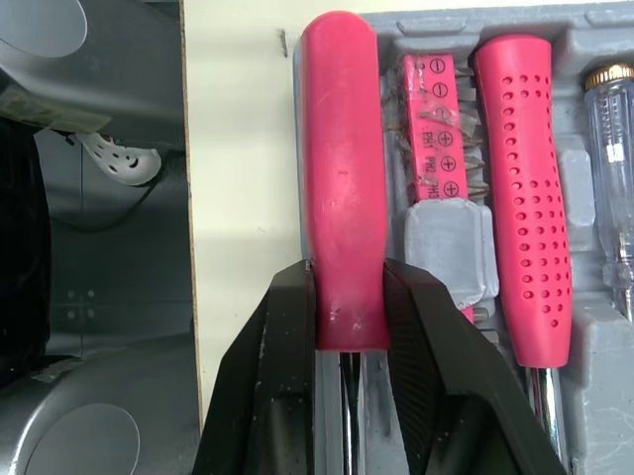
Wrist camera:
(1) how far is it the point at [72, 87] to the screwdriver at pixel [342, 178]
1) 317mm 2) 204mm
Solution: 2) 204mm
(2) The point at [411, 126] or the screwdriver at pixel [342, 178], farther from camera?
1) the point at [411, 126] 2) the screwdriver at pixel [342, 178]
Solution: 1) the point at [411, 126]
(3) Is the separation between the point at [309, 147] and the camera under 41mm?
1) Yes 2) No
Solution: 2) No
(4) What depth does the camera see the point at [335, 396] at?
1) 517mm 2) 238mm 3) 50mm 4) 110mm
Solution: 4) 110mm
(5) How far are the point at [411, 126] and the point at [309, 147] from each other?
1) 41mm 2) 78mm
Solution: 1) 41mm
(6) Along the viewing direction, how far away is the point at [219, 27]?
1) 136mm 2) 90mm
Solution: 1) 136mm
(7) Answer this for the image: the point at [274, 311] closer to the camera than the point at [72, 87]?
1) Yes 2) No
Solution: 1) Yes
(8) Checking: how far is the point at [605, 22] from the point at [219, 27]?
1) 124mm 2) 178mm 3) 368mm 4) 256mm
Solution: 1) 124mm
